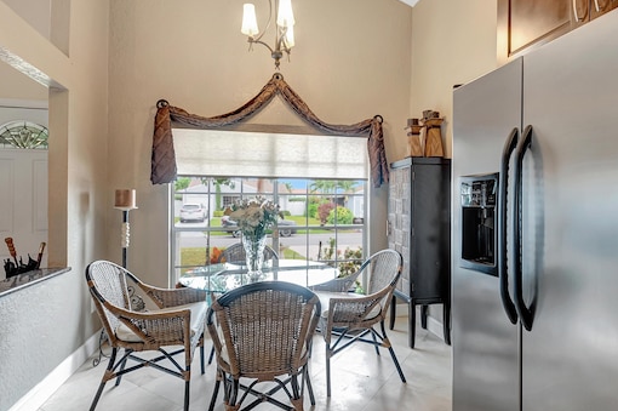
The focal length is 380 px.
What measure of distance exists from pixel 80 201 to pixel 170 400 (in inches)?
68.1

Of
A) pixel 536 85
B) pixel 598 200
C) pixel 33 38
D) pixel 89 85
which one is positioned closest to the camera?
pixel 598 200

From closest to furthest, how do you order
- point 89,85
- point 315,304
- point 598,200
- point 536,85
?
1. point 598,200
2. point 536,85
3. point 315,304
4. point 89,85

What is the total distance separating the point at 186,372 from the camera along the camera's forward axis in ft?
7.76

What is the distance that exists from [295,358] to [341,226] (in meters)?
2.36

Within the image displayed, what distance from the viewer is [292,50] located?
4.04 metres

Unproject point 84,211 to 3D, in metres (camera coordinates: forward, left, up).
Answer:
(3.22, 1.89, -0.05)

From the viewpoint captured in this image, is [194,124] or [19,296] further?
[194,124]

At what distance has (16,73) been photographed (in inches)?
147

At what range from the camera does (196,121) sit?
3.79 metres

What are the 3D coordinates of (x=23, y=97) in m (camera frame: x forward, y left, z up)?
(3.76, 2.80, 1.07)

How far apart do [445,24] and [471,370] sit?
325 cm

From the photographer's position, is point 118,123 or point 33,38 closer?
point 33,38

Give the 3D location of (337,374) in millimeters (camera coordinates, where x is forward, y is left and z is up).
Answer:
(2969, -227, -1319)

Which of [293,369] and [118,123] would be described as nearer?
[293,369]

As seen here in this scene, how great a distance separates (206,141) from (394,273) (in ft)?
7.64

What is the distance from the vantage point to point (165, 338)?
8.01 feet

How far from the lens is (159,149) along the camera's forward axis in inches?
145

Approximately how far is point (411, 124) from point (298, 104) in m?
1.18

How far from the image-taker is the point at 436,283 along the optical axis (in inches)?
136

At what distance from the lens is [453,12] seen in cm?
346

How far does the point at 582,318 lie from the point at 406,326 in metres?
3.04

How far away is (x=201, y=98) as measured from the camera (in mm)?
3885
